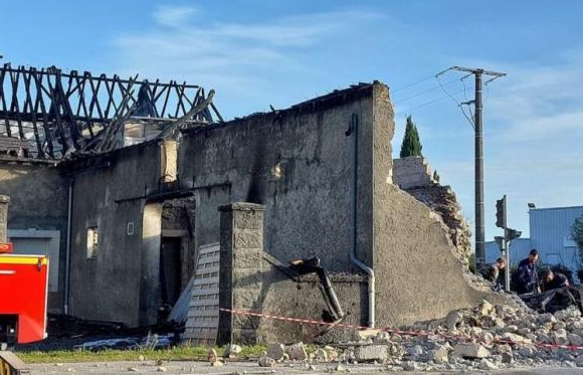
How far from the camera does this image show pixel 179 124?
99.6 feet

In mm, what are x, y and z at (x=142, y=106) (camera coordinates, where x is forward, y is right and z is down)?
(40858, -6564, -3581)

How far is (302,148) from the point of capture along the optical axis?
1753cm

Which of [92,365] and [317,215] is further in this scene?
[317,215]

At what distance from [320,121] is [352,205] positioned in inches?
72.6

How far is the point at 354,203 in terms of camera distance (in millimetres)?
16287

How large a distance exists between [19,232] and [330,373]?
16.8 metres

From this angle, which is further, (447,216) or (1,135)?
(1,135)

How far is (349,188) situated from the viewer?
16.4m

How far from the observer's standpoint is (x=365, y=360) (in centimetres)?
1255

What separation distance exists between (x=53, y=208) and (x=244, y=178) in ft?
31.3

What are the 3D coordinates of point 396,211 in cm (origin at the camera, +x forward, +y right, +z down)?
(1617, 182, 42)

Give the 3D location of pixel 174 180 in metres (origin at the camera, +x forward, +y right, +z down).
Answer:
(21.72, -2.74, -0.16)

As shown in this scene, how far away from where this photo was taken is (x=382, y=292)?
16.0 m

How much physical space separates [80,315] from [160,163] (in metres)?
5.85

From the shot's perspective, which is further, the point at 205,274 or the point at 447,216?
the point at 447,216

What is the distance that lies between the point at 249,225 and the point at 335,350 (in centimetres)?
249

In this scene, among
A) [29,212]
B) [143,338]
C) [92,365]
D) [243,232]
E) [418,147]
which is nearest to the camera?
[92,365]

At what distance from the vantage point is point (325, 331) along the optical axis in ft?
49.6

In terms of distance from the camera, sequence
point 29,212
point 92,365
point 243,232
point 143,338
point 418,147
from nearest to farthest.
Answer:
point 92,365, point 243,232, point 143,338, point 29,212, point 418,147

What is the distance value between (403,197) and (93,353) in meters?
5.99

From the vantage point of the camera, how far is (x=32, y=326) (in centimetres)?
918

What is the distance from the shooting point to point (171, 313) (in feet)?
71.3
